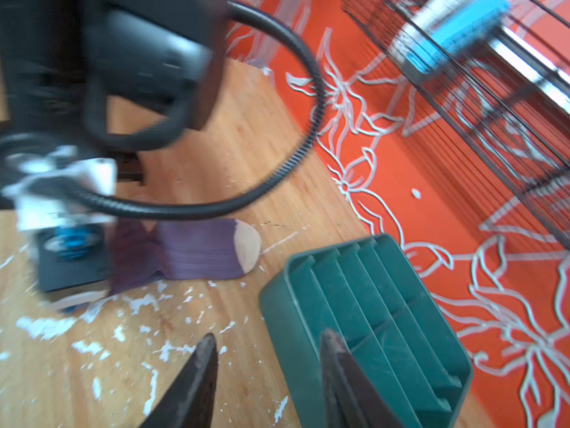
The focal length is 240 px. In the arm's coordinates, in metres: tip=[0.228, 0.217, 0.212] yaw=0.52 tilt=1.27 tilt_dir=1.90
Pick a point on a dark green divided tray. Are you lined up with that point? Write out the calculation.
Dark green divided tray: at (362, 315)
Going straight down, the gripper lands at: (153, 403)
Gap right in the picture ≈ 0.234 m
Gap up in the picture ≈ 0.097 m
Picture right, in the arm's axes = (cos(yaw), sin(yaw)) = (cos(0.52), sin(0.52)) = (0.868, 0.497)
Picture up, in the arm's axes = (-sin(yaw), cos(yaw)) = (-0.497, 0.868)
Move = gap right * picture right + gap up * picture up = 0.234 * (0.868, 0.497) + 0.097 * (-0.497, 0.868) = (0.155, 0.200) m
Goal = tip + move = (0.228, 0.217) + (0.155, 0.200) = (0.383, 0.417) m
Length of the move = sqrt(0.155^2 + 0.200^2) = 0.253 m
Lined up (within 0.02 m)? 0.253 >= 0.02, so no
